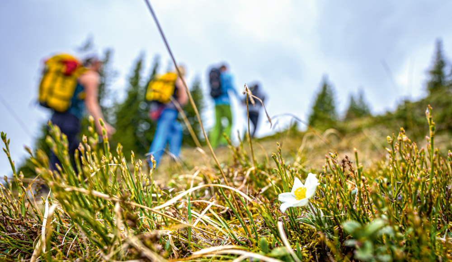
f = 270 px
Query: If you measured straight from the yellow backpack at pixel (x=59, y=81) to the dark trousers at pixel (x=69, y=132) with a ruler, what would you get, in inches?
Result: 23.3
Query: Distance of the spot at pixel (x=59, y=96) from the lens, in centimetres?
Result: 299.7
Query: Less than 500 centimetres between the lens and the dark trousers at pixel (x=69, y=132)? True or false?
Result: true
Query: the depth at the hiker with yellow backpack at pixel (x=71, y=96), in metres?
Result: 3.063
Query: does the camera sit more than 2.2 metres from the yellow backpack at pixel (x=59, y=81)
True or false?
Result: true
